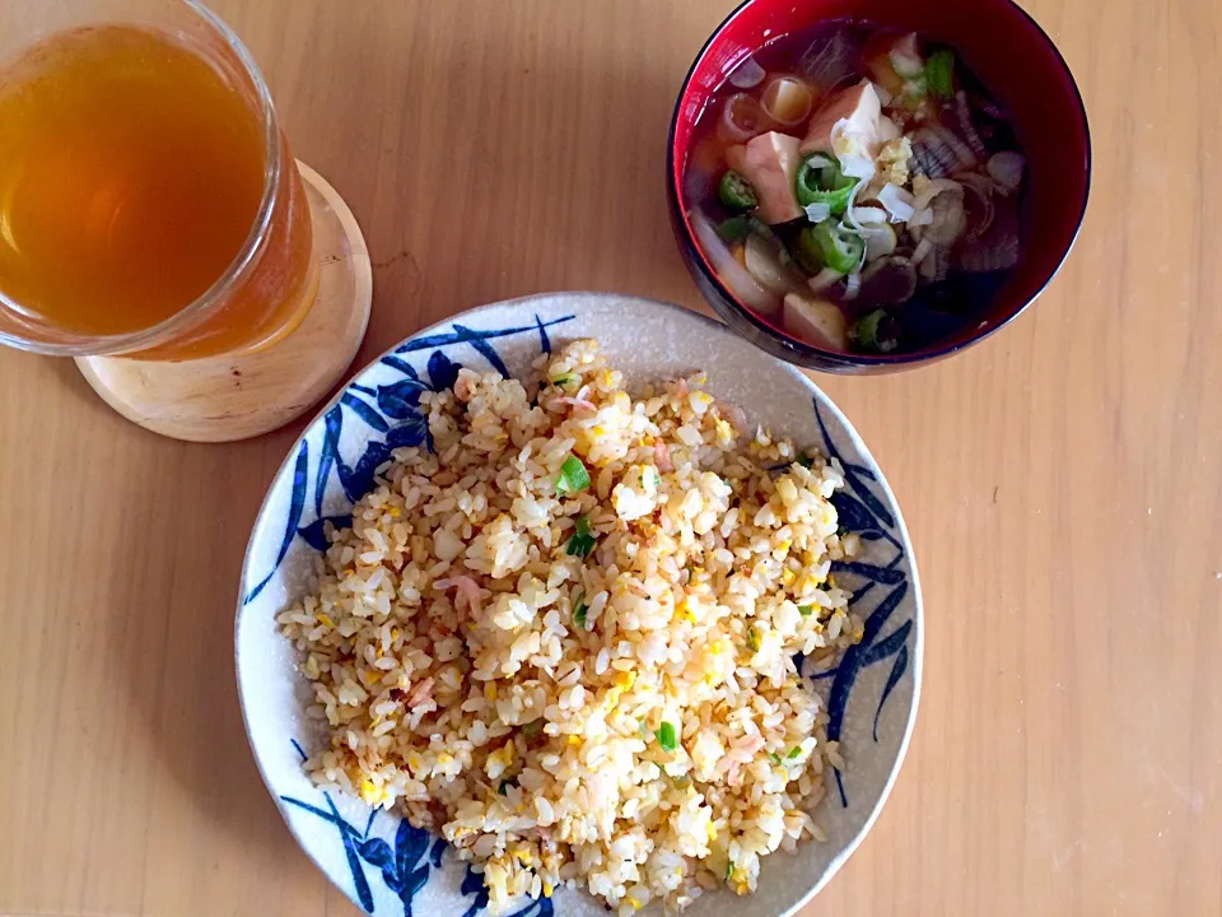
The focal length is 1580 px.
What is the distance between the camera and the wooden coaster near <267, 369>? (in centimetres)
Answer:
Approximately 47.8 centimetres.
